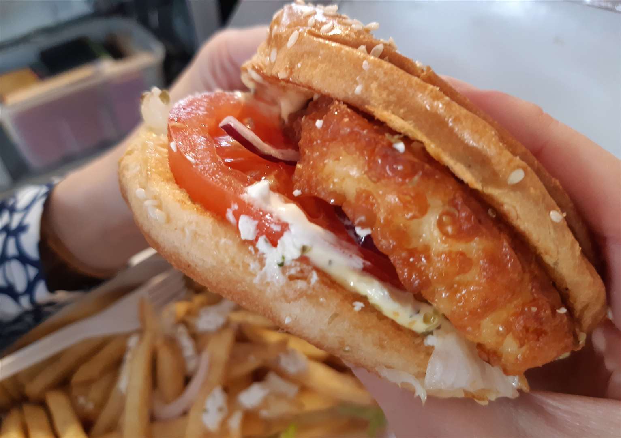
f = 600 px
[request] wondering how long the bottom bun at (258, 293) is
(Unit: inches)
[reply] The overall length of the bottom bun at (258, 293) works out to 4.1 in.
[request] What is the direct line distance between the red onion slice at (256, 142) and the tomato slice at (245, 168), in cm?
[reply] In the real scene, the red onion slice at (256, 142) and the tomato slice at (245, 168) are separated by 0.8 cm, point to point.
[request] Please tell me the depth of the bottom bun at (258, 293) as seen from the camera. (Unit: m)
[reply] The bottom bun at (258, 293) sits 0.138 m from the camera.
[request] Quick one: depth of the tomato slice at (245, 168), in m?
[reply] The distance between the lens and the tomato slice at (245, 168) is 0.149 m.
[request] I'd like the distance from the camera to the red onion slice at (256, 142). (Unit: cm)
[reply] In this image, the depth of the red onion slice at (256, 142) is roughly 15.1 cm.
